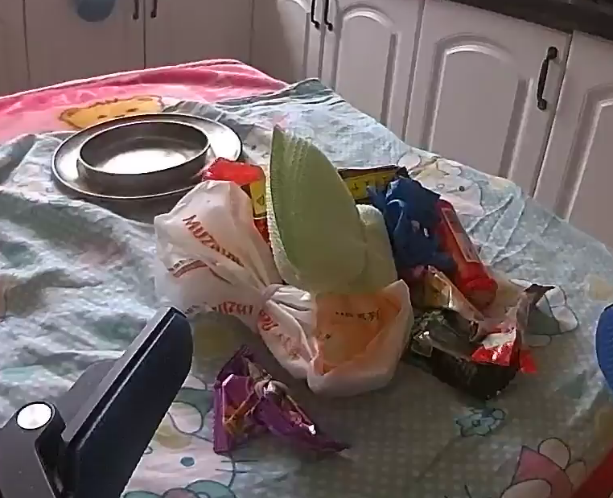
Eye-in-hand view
**I need to know which of the surface at (87, 446) and the surface at (491, 133) is farther from the camera. Answer in a sentence.**
Measured from the camera, the farther of the surface at (87, 446) and the surface at (491, 133) is the surface at (491, 133).

**Say how far the surface at (135, 370) is from the surface at (553, 165). Answer in a sentence.**
From the surface at (135, 370) to the surface at (553, 165) it is 97.1 cm.

**Looking at this photo, what's the depth of the surface at (281, 331)? Answer in a sentence.**
In camera coordinates, the surface at (281, 331) has a depth of 26.3 cm.

**If you stretched a string from the surface at (281, 331) straight to the surface at (87, 446), how long would it be? Answer in a sentence.**
Taking depth into account, the surface at (281, 331) and the surface at (87, 446) are 19.0 cm apart.

**Let me know the depth of the surface at (34, 221). Answer in a sentence.**
The camera is separated from the surface at (34, 221) by 37.0 cm.

**Looking at this photo, would you say the surface at (187, 221) is nearer to the camera than the surface at (553, 165)?**
Yes.

